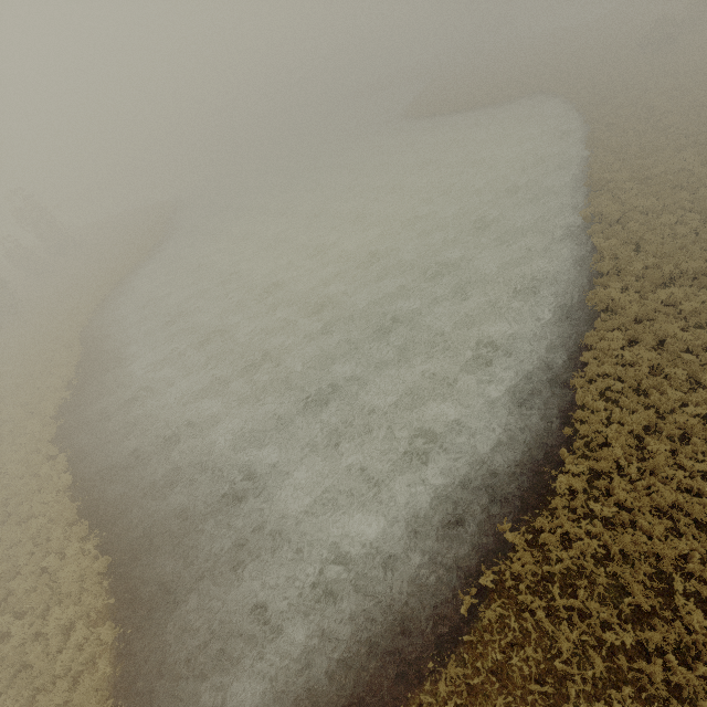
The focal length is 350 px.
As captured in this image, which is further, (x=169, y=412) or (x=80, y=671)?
(x=169, y=412)

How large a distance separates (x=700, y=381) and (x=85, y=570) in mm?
21455

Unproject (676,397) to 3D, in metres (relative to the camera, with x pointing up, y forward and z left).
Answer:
(-1.35, 10.92, -9.98)

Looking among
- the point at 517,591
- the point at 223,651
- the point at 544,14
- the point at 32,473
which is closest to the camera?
the point at 517,591

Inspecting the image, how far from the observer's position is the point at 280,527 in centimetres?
1212

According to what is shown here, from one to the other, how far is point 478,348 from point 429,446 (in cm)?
527

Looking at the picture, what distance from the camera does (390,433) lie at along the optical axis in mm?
13656

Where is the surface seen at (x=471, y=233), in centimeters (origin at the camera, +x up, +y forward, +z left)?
(764, 2253, -750)

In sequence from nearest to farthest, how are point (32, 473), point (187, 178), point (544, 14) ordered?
point (32, 473) < point (187, 178) < point (544, 14)

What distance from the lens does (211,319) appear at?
933 inches

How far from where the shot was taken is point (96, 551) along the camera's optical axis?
13.1m

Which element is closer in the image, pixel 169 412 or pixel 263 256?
pixel 169 412

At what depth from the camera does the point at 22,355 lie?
26.3m

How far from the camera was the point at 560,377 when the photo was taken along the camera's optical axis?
42.9 ft

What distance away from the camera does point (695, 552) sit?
331 inches

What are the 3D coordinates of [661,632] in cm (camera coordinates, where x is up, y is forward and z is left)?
(-610, 773, -672)

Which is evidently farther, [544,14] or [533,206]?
[544,14]
